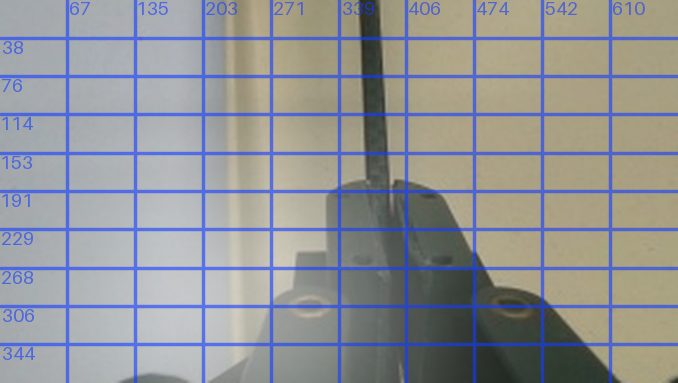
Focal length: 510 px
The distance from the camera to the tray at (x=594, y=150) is 156 mm.
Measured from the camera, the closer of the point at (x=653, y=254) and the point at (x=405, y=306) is the point at (x=405, y=306).
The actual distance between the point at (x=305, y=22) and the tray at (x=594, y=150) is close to 100 mm.
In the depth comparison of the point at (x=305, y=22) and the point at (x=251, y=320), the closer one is the point at (x=251, y=320).
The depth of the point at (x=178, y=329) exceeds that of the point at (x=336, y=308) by 43 mm.
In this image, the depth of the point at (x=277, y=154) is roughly 141 mm.
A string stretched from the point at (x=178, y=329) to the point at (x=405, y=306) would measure 56 mm.
